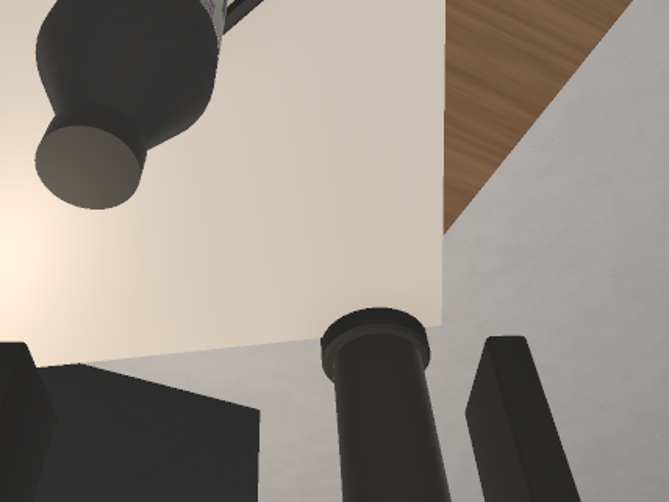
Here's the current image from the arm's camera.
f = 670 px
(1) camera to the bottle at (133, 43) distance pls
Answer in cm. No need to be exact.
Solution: 21 cm
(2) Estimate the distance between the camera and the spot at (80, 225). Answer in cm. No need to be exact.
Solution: 47 cm
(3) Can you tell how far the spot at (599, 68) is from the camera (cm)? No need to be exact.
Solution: 117 cm
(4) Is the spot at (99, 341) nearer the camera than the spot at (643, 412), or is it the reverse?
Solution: the spot at (99, 341)
